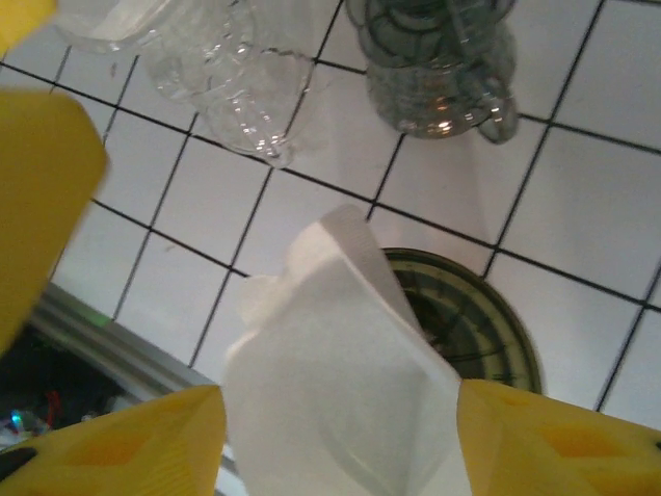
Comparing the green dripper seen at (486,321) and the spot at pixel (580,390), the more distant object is the spot at pixel (580,390).
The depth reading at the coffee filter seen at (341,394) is 6.7 inches.
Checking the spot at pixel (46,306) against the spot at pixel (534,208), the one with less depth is the spot at pixel (534,208).
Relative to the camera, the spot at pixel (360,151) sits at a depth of 13.5 inches.
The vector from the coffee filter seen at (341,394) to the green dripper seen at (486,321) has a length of 2.6 inches.
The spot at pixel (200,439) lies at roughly 3.1 inches from the camera.
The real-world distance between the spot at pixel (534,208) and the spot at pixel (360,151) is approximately 5.6 inches.
